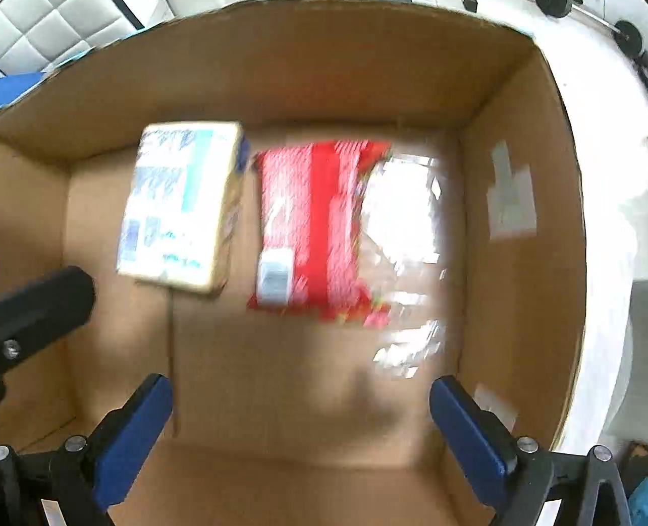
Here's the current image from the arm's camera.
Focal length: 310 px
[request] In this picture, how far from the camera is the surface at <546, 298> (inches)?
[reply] roughly 4.5 inches
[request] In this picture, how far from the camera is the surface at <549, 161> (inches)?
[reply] roughly 4.2 inches
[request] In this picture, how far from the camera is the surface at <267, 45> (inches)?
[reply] roughly 4.1 inches
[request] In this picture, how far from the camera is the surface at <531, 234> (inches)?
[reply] roughly 4.9 inches
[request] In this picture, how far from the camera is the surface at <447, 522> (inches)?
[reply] roughly 4.9 inches
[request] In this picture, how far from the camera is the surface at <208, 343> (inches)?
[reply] roughly 7.0 inches
